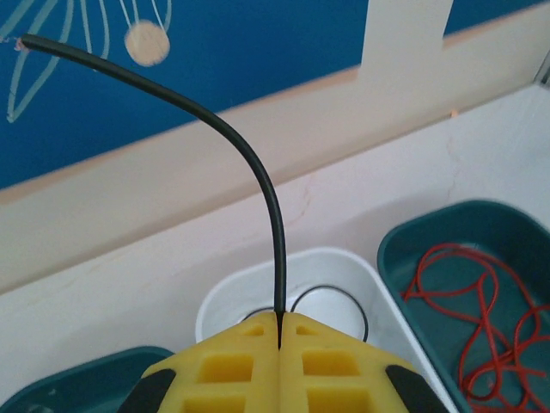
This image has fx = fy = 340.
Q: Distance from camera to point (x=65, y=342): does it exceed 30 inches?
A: nope
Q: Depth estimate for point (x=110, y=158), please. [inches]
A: approximately 13.3 inches
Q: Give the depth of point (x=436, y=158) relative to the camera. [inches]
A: approximately 18.4 inches
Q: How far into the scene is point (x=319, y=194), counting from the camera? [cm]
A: approximately 44.5 centimeters
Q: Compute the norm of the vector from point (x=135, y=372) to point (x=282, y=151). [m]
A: approximately 0.291 meters
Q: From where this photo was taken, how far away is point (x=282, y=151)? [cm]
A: approximately 43.7 centimeters
